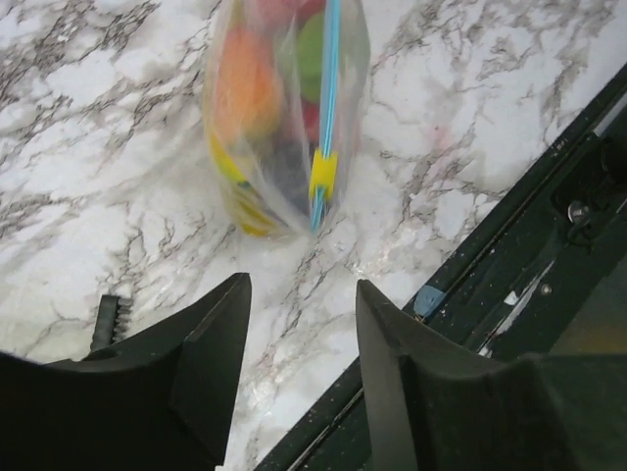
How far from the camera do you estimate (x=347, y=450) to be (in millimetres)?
358

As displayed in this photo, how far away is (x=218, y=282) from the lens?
34.9cm

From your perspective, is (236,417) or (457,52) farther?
(457,52)

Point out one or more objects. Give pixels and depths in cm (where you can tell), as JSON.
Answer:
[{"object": "small black bar", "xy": [106, 321], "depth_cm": 31.7}, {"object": "yellow slider", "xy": [323, 175]}]

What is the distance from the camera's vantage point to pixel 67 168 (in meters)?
0.331

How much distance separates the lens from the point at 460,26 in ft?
1.419

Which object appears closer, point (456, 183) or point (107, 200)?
point (107, 200)

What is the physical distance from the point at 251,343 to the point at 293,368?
0.149 feet

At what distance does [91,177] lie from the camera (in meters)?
0.334

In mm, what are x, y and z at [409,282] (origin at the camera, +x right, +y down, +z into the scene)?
(94, 42, 388)

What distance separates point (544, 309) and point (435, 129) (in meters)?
0.230

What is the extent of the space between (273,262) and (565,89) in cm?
40.6

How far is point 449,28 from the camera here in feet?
1.405

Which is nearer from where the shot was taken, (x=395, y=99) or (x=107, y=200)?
(x=107, y=200)

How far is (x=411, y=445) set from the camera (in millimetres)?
67

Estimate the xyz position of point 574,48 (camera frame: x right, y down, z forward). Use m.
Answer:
(0.317, -0.234, 0.465)

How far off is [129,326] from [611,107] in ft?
1.949

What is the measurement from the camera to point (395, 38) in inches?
16.23
